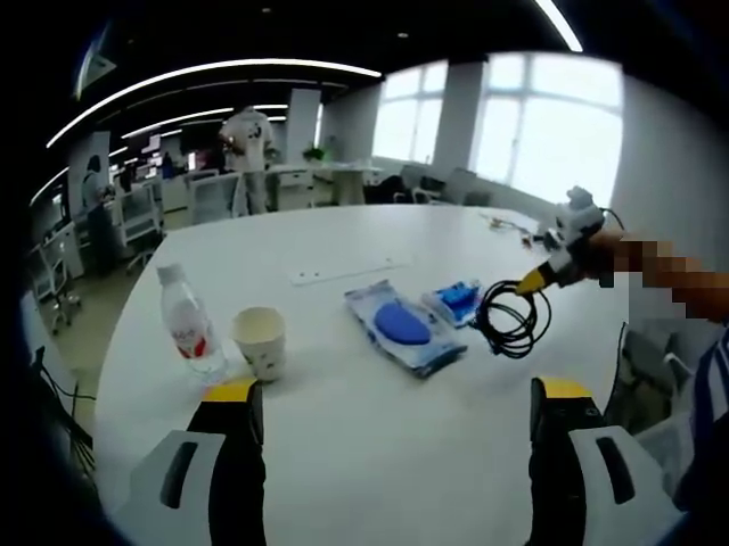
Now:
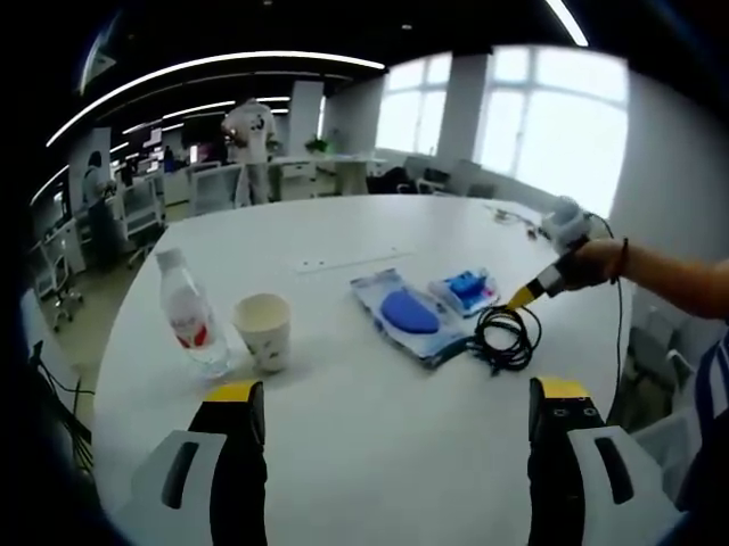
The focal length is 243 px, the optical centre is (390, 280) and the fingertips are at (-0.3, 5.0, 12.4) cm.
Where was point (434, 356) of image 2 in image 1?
[424, 367]
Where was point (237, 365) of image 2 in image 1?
[235, 374]
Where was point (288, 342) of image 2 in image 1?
[284, 353]
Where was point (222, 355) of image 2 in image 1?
[221, 365]
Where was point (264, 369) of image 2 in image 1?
[261, 379]
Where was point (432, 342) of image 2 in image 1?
[423, 353]
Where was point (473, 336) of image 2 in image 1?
[464, 345]
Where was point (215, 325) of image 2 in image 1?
[214, 337]
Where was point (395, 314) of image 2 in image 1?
[388, 326]
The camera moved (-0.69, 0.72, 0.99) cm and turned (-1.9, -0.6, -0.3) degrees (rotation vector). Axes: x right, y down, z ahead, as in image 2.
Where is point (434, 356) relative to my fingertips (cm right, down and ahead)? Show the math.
Match in image 1: (424, 367)
Lens distortion: small
With the camera's turn undone = (424, 367) rotated by (1.9, 0.6, 0.3) degrees = (426, 358)
Shift in x = 426 - 434 = -8 px, too small to triangulate
Depth by eye: about 29.9 cm
Right of the camera: about 5.7 cm
Down from the camera: about 9.9 cm
Offset = (right, down, depth) - fingertips = (5.7, 9.9, 29.9) - (-0.3, 5.0, 12.4) = (6.0, 4.9, 17.5) cm
If I closed now, would that point be between the fingertips? no
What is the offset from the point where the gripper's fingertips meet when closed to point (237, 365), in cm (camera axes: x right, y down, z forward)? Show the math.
Match in image 1: (235, 374)
Lens distortion: too large to triangulate
Depth by eye: about 25.8 cm
Right of the camera: about -20.1 cm
Down from the camera: about 11.3 cm
Offset = (right, down, depth) - fingertips = (-20.1, 11.3, 25.8) - (-0.3, 5.0, 12.4) = (-19.8, 6.3, 13.4) cm
If I closed now, would that point be between the fingertips? no
